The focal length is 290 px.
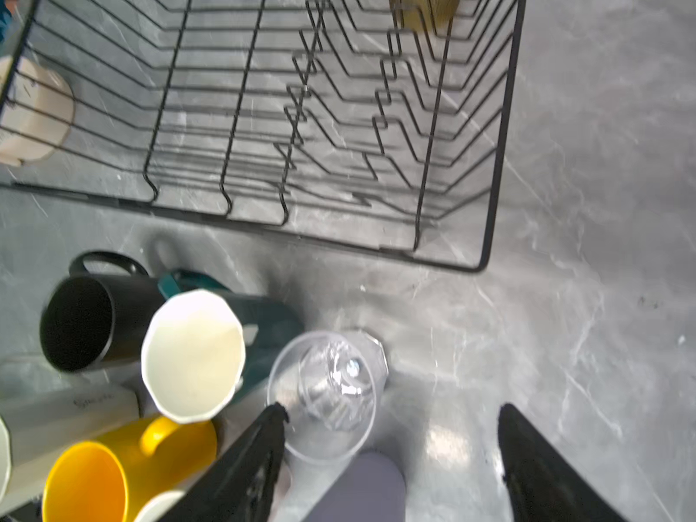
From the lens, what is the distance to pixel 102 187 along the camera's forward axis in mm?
432

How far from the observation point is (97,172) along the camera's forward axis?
0.437 meters

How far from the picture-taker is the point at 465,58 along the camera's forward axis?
29.5cm

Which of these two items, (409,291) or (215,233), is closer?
(409,291)

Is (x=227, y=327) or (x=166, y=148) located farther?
(x=166, y=148)

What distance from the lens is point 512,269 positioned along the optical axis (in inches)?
10.27

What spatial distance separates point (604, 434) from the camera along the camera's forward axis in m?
0.225

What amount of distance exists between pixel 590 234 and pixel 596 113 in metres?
0.113

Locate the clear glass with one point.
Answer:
(326, 397)

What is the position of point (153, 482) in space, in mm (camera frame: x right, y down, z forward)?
(-150, 163, 260)

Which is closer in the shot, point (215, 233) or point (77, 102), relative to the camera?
point (215, 233)

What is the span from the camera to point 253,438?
8.2 cm

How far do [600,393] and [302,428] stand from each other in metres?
0.251

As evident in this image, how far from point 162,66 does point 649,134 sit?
576 mm

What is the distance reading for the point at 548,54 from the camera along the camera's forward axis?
268mm

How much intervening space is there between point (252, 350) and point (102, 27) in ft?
1.752

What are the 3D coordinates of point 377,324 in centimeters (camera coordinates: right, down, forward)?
(3.3, 6.0, 29.7)

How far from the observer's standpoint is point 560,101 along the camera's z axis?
0.261 meters
